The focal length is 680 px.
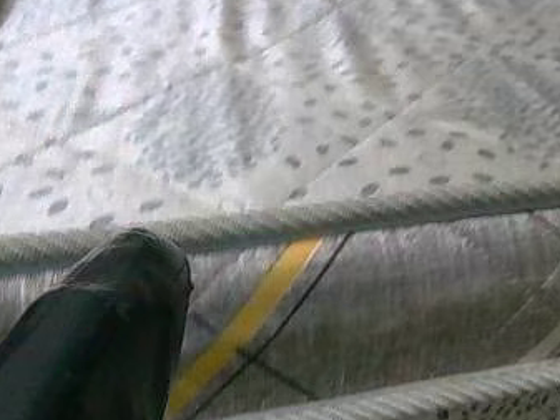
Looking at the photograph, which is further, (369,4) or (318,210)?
(369,4)

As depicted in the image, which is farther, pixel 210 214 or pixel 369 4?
pixel 369 4

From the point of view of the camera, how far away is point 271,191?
0.866ft

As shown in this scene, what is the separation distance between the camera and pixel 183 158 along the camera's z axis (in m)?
0.282

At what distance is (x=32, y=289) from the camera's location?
227mm

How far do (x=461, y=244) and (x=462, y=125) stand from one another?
79mm

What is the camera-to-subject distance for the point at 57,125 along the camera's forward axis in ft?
0.998

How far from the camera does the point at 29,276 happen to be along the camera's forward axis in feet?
0.750

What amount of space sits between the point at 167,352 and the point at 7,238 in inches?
6.47

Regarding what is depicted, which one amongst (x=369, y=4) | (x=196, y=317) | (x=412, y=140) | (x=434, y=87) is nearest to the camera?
(x=196, y=317)

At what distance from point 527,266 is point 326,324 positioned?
0.267ft

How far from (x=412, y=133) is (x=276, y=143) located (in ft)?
0.200

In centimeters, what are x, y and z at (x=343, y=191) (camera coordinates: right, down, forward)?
(2.5, -0.7, 26.4)

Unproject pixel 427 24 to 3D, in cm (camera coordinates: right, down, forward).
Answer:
(9.0, -11.3, 41.1)

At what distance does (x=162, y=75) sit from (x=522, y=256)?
197 millimetres

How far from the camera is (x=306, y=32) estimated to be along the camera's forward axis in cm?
39.6

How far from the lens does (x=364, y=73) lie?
1.155ft

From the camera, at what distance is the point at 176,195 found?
26.1 cm

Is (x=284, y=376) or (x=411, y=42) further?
(x=411, y=42)

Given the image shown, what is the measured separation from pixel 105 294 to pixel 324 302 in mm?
169

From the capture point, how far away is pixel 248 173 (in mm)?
274

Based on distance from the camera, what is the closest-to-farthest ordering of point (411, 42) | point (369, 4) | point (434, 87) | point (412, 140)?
1. point (412, 140)
2. point (434, 87)
3. point (411, 42)
4. point (369, 4)

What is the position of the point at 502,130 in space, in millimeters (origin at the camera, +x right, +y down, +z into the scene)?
(101, -36, 301)
